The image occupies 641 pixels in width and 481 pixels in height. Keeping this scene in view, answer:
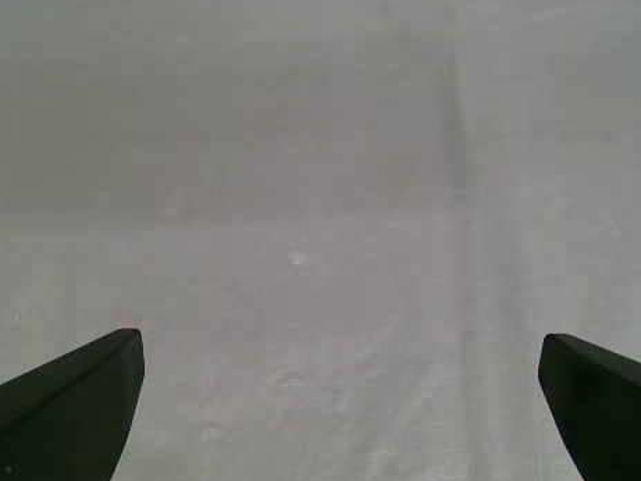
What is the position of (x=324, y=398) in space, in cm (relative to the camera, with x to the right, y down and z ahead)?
(0.2, 6.6, 22.3)

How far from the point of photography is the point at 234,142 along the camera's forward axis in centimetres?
23.5

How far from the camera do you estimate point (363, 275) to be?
0.757ft

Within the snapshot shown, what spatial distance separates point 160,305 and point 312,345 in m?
0.066

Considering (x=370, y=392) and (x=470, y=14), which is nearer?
(x=370, y=392)

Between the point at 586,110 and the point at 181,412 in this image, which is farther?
the point at 586,110

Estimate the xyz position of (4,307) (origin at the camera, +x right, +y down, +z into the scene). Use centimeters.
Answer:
(-13.4, 2.9, 22.1)

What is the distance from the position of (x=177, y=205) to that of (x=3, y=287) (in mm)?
82

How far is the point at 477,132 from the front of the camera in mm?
242

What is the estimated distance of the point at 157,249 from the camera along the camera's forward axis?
0.747 feet

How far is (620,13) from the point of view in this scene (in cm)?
25.5

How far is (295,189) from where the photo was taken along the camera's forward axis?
0.768 ft

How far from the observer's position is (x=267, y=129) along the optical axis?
0.237 m

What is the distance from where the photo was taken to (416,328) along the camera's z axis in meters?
0.229

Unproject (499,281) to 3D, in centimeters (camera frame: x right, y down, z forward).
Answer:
(7.7, 1.8, 23.4)

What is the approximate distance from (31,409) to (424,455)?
0.186 m

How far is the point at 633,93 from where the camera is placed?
250mm

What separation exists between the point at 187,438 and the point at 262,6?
0.192 meters

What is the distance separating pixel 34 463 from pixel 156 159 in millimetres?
181
